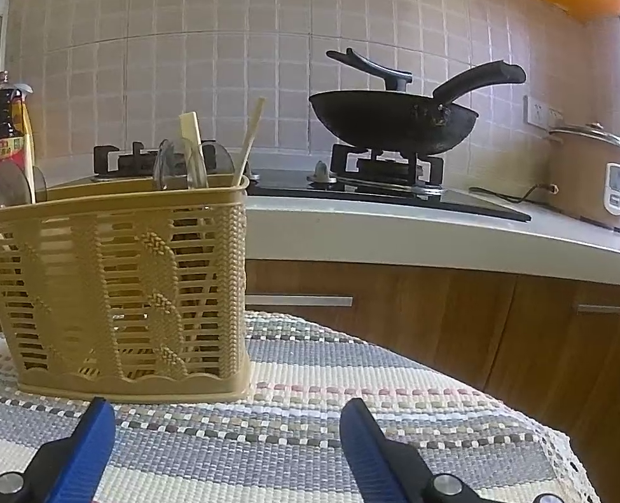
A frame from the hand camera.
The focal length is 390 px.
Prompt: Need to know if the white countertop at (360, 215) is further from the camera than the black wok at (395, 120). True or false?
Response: False.

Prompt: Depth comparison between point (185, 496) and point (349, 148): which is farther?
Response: I think point (349, 148).

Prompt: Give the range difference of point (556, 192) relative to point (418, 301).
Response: 45.3 cm farther.

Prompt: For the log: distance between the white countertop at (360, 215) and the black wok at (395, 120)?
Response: I get 28.5 cm.

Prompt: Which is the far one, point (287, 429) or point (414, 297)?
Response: I'd go with point (414, 297).

